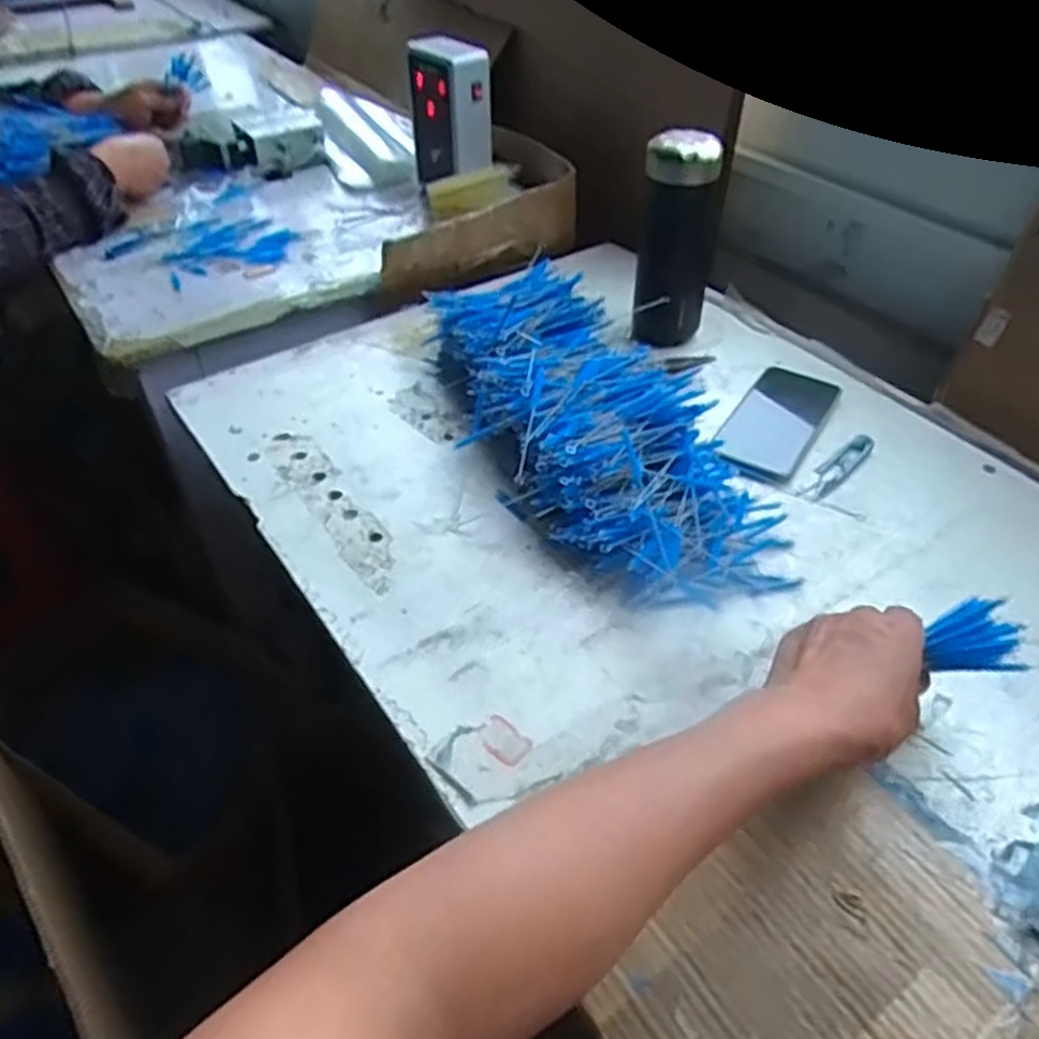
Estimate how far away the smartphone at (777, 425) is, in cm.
76.5
